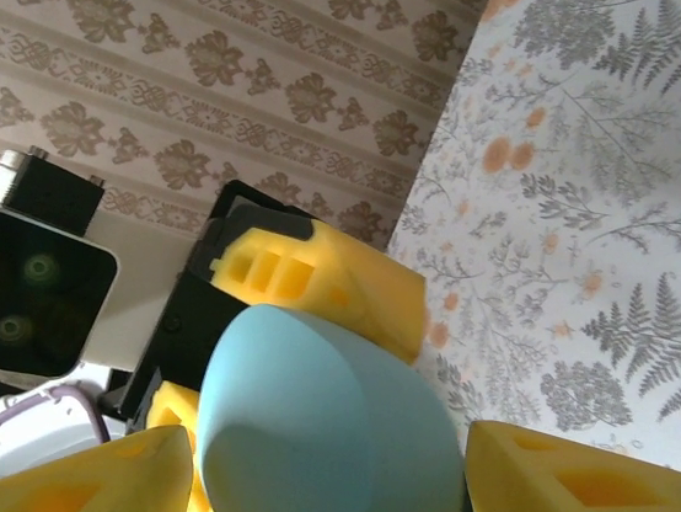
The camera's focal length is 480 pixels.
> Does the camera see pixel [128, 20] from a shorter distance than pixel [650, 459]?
no
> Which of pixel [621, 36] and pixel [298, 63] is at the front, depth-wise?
pixel [621, 36]
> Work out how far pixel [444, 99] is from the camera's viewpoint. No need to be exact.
716 mm
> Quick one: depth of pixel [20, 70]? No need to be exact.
543 mm
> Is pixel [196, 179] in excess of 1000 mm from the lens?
no
